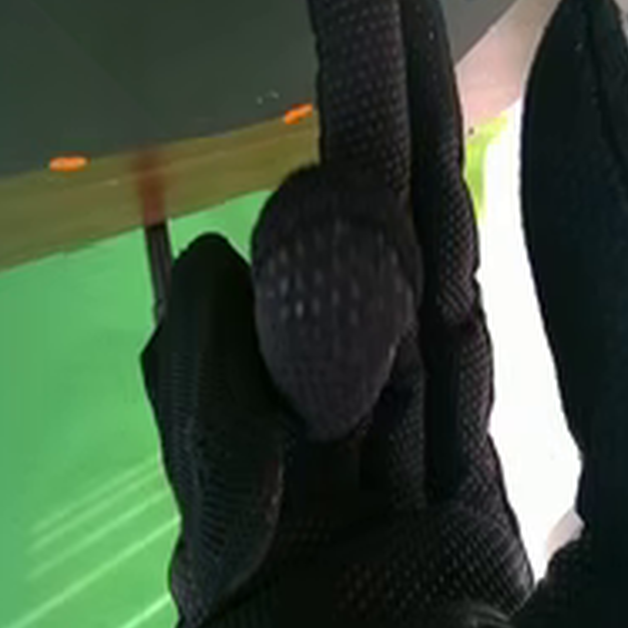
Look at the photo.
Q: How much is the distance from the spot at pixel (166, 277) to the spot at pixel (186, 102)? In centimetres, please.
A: I get 18.0 centimetres.
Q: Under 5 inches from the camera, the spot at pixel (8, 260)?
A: No.
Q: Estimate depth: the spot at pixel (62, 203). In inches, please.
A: About 11.2 inches from the camera.
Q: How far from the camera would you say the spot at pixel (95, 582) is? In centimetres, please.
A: Roughly 107.9 centimetres.
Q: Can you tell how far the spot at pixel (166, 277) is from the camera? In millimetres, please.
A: Around 384 millimetres.
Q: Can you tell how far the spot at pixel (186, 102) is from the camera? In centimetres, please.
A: Approximately 22.6 centimetres.
